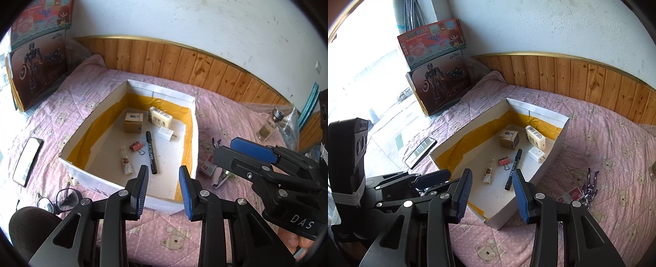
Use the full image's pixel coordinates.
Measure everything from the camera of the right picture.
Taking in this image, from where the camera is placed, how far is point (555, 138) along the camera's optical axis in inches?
13.84

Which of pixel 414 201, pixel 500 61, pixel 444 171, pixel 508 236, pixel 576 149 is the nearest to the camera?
pixel 414 201

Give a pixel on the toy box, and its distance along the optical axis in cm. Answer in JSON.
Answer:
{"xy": [430, 41], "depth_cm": 57.1}

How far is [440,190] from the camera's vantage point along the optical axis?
0.118m

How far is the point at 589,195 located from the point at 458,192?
1.024 feet

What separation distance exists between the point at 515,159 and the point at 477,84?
2.057ft

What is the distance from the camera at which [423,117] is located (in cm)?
75.8

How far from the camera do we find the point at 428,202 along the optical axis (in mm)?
73

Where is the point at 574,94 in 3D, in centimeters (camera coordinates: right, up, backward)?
(43.5, 23.4, -52.9)

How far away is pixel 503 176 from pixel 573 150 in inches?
9.20

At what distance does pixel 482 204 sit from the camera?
0.291 m

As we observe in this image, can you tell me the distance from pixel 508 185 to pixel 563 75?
58.3 centimetres

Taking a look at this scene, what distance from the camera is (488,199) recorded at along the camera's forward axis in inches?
11.74

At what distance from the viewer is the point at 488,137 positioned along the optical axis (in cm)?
42.0

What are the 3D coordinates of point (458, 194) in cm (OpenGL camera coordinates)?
(-2.4, -3.9, -8.1)

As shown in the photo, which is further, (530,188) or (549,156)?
(549,156)

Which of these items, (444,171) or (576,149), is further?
(576,149)

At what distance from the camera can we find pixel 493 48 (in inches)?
26.65
